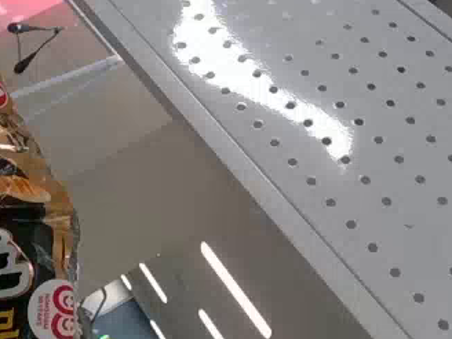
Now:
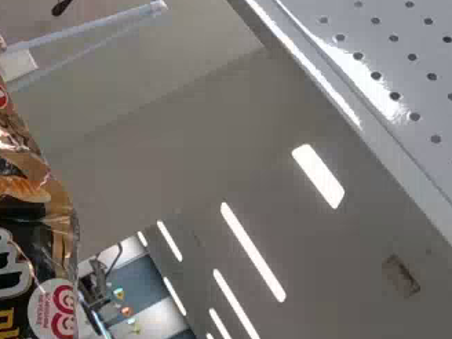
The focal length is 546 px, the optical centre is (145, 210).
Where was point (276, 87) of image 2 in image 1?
hidden
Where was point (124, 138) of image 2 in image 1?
[92, 189]
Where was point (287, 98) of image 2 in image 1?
hidden
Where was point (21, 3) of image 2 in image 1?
out of view
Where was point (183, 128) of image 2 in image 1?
[151, 175]
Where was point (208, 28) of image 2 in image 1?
hidden
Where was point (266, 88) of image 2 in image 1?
hidden
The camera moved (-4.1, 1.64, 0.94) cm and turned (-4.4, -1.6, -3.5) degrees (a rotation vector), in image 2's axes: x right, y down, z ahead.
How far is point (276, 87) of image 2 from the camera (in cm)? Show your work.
In image 1: hidden, so can't triangulate
Depth by eye ≈ 174.3 cm
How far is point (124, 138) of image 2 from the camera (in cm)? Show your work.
In image 1: (92, 189)
Lens distortion: small
Corrected for the turn = (92, 189) rotated by (4.4, 1.6, 3.5) degrees = (110, 144)
Shift in x = 110 - 124 = -14 px
Pixels from centre = 110 - 145 = -35 px
Depth = (focal length · move right - pixels from centre · move ahead) / shift = (546 · (-4.1) - (-35) · 0.94) / (-14) = (-2238.6 - (-32.9)) / (-14) = -2205.7 / (-14) = 157.5 cm
